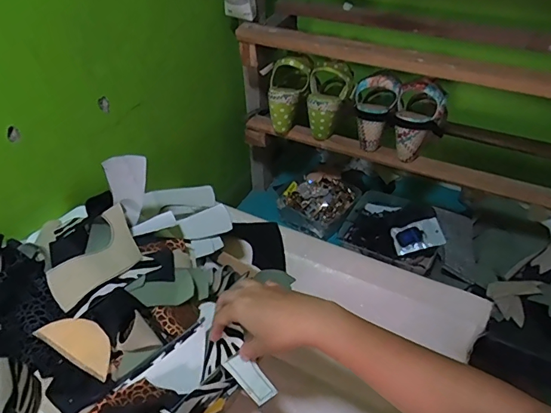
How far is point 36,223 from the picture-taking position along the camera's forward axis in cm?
62.7

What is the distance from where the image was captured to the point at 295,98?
0.86 meters

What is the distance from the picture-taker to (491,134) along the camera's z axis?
2.971 ft

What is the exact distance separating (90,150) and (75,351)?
0.31 m

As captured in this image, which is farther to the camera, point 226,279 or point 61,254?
point 226,279

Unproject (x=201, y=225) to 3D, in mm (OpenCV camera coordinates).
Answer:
(-114, 30, 683)

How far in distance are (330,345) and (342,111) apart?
0.58m

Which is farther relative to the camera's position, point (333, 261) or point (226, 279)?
point (333, 261)

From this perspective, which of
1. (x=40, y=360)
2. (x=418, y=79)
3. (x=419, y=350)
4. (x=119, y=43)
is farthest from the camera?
(x=418, y=79)

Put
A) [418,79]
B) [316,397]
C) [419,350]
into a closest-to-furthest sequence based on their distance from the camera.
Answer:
[419,350], [316,397], [418,79]

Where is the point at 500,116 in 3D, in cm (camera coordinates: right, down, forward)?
(52.5, -21.1, 103.7)

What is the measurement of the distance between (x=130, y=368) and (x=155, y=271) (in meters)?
0.12

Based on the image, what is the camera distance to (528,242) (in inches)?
37.06

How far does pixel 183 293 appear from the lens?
54.1 centimetres

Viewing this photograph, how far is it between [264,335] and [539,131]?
3.051ft

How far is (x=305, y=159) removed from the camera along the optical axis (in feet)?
4.10

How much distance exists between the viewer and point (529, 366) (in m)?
0.80

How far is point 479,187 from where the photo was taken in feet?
2.63

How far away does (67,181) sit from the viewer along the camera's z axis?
25.85 inches

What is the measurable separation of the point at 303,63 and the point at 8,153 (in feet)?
1.84

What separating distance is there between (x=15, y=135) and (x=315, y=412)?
54.0 cm

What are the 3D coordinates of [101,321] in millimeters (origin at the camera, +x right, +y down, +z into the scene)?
(-206, 136, 523)

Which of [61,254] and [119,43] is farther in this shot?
[119,43]
